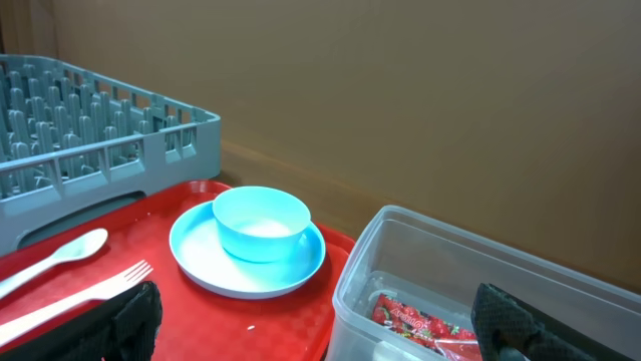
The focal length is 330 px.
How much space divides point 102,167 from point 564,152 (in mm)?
627

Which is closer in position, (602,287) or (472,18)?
(602,287)

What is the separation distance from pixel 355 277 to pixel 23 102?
28.09 inches

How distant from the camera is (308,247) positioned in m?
0.411

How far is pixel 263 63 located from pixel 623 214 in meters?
0.644

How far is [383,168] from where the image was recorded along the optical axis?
60.6cm

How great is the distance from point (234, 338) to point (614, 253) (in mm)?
571

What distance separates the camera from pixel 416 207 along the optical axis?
1.981ft

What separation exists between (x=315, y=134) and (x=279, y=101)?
0.326 feet

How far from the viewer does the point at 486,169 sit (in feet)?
1.758

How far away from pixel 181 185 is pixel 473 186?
47.2cm

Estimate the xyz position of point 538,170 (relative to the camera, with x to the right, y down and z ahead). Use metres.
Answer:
(0.339, -0.015, 0.506)

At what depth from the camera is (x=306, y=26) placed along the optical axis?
1.904 feet

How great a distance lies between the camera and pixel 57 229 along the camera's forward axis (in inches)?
13.52

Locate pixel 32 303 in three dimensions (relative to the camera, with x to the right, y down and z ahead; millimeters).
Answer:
(-248, 106, 275)

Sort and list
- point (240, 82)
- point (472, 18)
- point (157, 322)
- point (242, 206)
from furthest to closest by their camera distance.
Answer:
point (240, 82) → point (472, 18) → point (242, 206) → point (157, 322)

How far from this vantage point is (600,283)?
0.301 metres

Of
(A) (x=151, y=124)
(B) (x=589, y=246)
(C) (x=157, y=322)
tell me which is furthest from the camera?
(A) (x=151, y=124)

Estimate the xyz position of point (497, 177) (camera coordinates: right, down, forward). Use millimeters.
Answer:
(289, -4, 533)

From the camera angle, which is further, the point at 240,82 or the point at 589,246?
the point at 240,82

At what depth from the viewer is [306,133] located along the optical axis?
648 millimetres

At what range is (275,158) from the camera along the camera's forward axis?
694mm

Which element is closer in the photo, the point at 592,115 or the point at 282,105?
the point at 592,115
